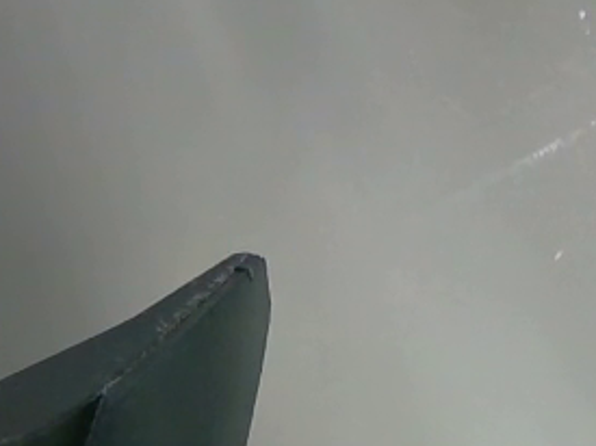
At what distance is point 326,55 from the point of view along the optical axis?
288 mm

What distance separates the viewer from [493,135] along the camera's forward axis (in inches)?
12.06

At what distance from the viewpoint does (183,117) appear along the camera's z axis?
28.5 centimetres

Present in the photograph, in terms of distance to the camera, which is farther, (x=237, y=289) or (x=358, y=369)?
(x=358, y=369)

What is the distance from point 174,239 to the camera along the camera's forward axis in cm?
29.4

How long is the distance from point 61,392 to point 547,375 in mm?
275

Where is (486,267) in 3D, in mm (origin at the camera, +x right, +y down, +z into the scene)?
(72, 17, 318)

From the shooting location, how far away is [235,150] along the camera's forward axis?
0.29 m

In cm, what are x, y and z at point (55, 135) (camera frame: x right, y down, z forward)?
(-7.5, -2.8, 28.0)

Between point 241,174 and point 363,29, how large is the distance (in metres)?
0.06

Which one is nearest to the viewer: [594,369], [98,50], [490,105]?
[98,50]

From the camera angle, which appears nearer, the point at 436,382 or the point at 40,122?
the point at 40,122

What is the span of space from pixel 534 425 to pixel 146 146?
0.19 m

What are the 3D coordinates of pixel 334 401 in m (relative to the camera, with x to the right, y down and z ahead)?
(0.014, 0.066, 0.319)

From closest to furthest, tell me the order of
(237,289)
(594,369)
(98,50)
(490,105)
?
(237,289) → (98,50) → (490,105) → (594,369)

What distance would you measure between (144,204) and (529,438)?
0.586 ft

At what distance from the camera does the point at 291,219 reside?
0.30m

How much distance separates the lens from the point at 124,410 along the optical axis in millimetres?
93

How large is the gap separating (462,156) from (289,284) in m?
0.08

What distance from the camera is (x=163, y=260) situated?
0.29 meters

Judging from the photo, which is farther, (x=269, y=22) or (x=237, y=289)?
(x=269, y=22)

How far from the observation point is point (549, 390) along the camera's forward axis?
0.34 m

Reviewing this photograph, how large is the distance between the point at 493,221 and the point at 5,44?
0.575 feet
